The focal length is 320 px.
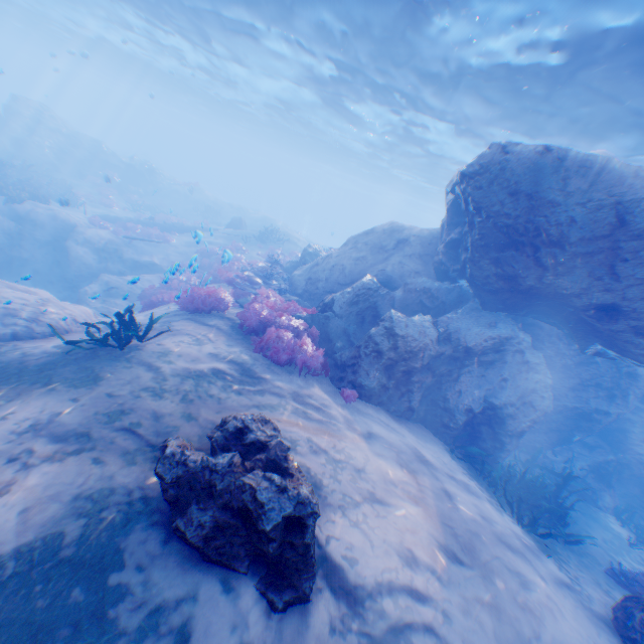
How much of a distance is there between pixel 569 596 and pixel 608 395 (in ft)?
23.4

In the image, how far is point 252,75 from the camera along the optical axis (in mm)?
23797

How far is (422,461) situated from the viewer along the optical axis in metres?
6.59

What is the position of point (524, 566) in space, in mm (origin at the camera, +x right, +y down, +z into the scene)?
(3257, 3919, 5172)

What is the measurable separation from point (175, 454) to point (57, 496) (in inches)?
54.7

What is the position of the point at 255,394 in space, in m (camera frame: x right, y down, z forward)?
(-1.26, 1.38, 6.08)

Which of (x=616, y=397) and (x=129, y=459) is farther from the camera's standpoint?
(x=616, y=397)

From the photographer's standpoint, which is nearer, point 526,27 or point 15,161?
point 526,27

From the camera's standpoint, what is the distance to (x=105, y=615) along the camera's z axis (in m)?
2.80

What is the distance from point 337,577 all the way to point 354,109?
2589 cm

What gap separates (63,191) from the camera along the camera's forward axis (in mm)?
24406

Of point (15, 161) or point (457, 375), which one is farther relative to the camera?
point (15, 161)

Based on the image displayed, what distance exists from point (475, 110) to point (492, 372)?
1420cm

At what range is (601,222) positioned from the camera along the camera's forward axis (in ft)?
21.4

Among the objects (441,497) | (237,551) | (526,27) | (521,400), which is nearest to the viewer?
(237,551)

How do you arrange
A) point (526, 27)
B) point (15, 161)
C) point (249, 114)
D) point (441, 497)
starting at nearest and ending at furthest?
point (441, 497) → point (526, 27) → point (15, 161) → point (249, 114)

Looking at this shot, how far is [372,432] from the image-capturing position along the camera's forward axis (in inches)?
257

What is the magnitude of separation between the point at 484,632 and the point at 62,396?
6495mm

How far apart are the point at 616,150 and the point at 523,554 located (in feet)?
59.1

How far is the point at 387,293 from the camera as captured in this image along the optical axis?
10016 millimetres

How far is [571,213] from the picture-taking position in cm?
671

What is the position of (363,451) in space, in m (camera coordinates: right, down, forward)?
(0.74, 2.29, 5.71)

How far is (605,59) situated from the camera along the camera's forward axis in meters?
9.84
